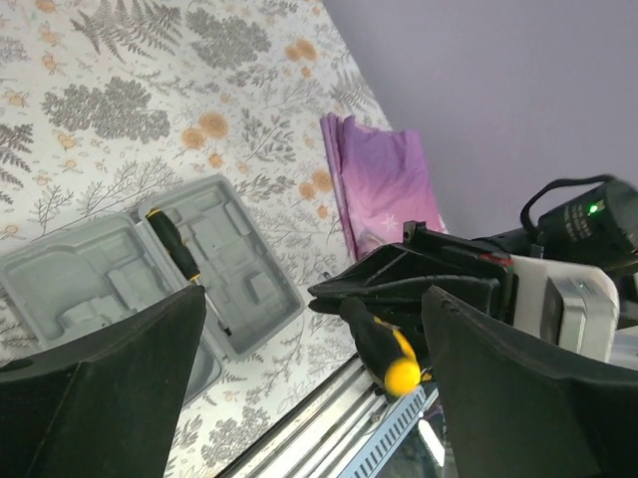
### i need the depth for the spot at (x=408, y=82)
Maybe 30 inches.

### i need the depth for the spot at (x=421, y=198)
Maybe 27 inches.

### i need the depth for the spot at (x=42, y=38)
Maybe 17 inches.

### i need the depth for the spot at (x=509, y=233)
Maybe 13 inches.

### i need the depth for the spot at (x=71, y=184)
Maybe 15 inches.

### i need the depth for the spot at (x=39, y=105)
Maybe 16 inches.

